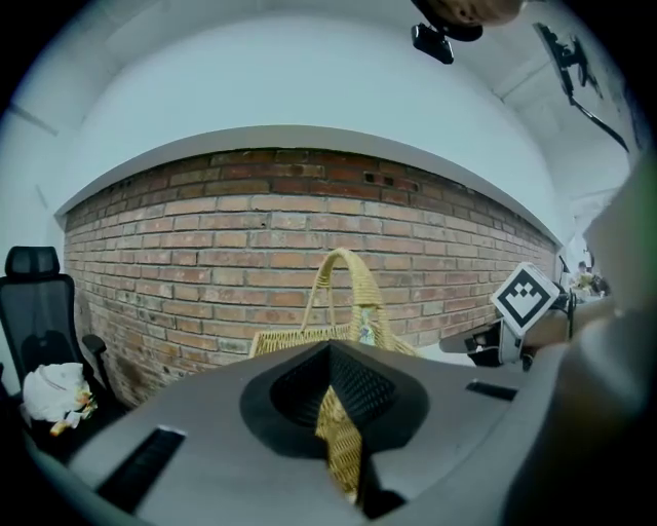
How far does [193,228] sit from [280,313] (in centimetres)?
40.4

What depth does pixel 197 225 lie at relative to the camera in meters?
0.41

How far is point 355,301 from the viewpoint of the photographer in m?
0.11

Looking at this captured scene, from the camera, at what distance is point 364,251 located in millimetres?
490

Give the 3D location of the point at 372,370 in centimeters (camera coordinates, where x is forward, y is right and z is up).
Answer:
(6.6, 2.2, -5.2)

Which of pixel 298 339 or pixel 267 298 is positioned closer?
pixel 298 339

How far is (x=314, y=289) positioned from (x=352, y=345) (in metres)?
0.14

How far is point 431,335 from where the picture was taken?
0.53 m

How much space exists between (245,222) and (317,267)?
10.36 inches

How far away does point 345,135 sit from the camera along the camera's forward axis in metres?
0.35

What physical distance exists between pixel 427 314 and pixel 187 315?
2.866 ft

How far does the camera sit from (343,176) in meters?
0.48

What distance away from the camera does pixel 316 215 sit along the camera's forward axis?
467 mm

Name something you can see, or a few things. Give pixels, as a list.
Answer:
- basket (299, 340)

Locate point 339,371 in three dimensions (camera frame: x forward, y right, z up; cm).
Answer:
(9.2, 0.8, -7.2)

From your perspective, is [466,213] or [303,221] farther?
[466,213]

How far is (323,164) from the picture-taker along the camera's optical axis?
1.532 feet

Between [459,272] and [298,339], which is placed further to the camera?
[459,272]
